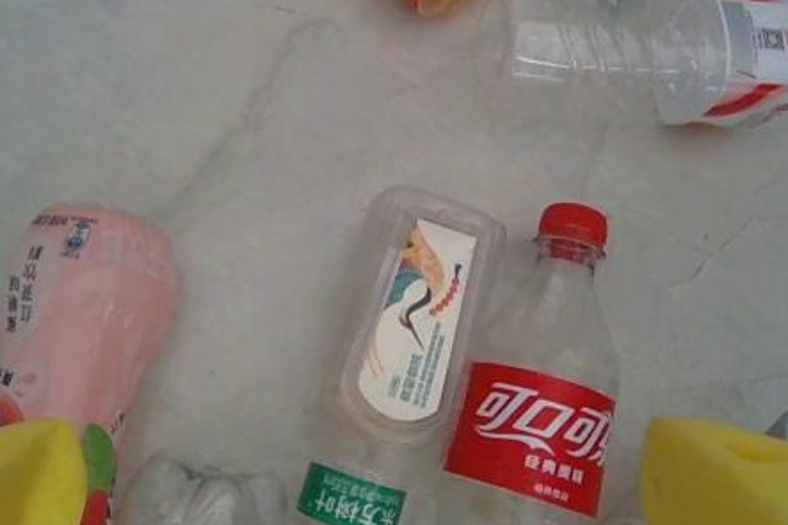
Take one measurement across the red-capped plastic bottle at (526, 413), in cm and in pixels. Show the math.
Physical size: about 5.6 cm
Opposite edges: (465, 403), (609, 427)
Size in pixels = sqrt((609 - 465)^2 + (427 - 403)^2) = 146 px
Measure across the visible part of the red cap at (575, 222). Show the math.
Physical size: about 2.9 cm
Opposite edges: (541, 215), (607, 230)
Size in pixels = sqrt((607 - 541)^2 + (230 - 215)^2) = 68 px
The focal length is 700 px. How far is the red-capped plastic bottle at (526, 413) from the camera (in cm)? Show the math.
Depth = focal length * physical size / size in pixels = 700 * 5.6 / 146 = 26.8 cm
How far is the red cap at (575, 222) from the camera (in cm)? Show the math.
Depth = focal length * physical size / size in pixels = 700 * 2.9 / 68 = 29.9 cm
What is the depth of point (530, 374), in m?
0.27
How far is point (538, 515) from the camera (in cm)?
25.3
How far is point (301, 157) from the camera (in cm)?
34.4
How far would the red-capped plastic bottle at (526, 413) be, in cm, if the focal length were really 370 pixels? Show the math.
Depth = focal length * physical size / size in pixels = 370 * 5.6 / 146 = 14.2 cm
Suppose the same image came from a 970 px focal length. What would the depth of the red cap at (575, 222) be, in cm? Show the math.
Depth = focal length * physical size / size in pixels = 970 * 2.9 / 68 = 41.4 cm
